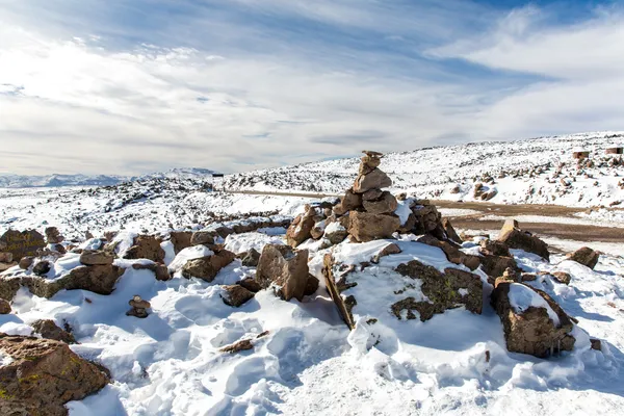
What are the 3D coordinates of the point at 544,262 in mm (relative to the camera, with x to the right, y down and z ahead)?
(8009, 1881, 12586)

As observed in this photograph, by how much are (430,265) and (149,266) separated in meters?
6.63

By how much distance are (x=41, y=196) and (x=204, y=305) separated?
66.9 m

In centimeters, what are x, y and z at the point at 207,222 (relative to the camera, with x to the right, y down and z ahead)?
(-650, 87, 2270)

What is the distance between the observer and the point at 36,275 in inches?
318

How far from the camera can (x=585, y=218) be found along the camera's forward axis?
2364 centimetres

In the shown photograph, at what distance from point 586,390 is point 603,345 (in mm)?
1520

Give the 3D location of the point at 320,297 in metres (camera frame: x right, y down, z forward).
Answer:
(0.20, 2.04, 8.30)

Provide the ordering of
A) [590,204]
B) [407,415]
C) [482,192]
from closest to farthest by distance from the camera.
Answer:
[407,415]
[590,204]
[482,192]

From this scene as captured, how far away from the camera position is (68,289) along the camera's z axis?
25.9ft

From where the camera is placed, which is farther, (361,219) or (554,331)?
(361,219)

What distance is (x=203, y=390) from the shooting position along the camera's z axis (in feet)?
17.7

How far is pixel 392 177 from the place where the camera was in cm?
7125

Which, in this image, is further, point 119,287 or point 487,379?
point 119,287

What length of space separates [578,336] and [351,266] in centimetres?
423

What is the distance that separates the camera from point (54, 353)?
4699 millimetres

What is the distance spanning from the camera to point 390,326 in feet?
22.3

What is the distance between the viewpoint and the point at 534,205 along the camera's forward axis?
3130 centimetres

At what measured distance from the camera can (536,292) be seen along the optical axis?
6844 mm

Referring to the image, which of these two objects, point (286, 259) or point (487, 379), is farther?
point (286, 259)

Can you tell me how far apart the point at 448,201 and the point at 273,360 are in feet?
112

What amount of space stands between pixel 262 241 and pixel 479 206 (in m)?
24.5

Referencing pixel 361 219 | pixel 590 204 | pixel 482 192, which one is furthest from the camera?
pixel 482 192
